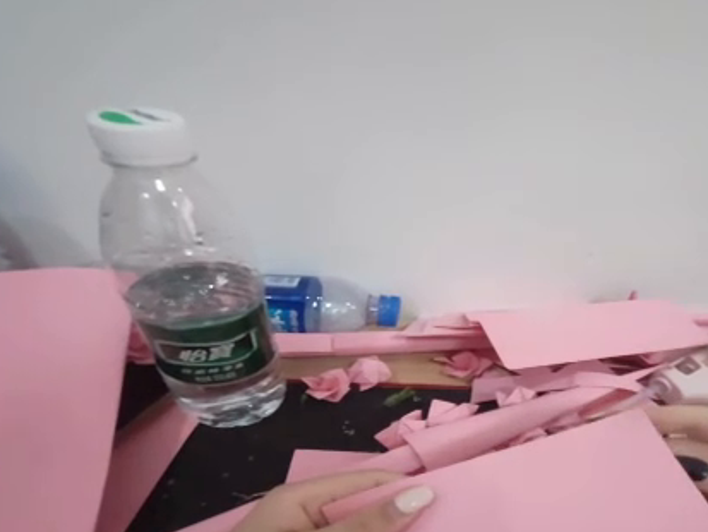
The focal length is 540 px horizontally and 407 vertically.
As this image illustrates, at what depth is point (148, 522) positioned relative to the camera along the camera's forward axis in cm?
28.5

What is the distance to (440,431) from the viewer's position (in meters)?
0.287

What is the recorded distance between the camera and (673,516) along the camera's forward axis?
0.164m

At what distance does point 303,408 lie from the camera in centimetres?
35.2

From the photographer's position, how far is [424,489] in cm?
21.2

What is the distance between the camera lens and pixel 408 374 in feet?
1.259

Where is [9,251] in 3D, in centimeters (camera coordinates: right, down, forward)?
(-21.2, -0.5, 40.6)

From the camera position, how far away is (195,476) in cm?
30.8

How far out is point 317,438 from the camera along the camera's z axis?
0.324 meters

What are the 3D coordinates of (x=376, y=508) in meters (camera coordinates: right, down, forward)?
(0.008, 0.134, 0.208)

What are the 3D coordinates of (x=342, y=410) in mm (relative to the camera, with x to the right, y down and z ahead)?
(-7, 127, 347)

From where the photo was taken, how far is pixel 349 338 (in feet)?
1.268
